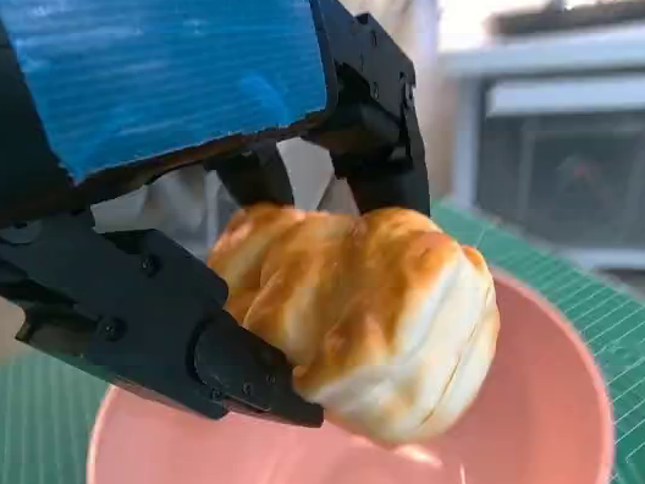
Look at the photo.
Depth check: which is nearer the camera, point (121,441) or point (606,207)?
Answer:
Out of point (121,441) and point (606,207), closest to the camera is point (121,441).
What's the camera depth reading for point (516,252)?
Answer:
Looking through the camera, point (516,252) is about 41.0 cm away.
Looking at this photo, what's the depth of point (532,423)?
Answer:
From where the picture was taken, point (532,423) is about 20.3 cm away.
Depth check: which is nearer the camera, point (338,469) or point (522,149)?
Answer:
In the comparison between point (338,469) and point (522,149), the closer to the camera is point (338,469).
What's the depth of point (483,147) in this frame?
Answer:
The image puts point (483,147) at a depth of 109.5 cm.
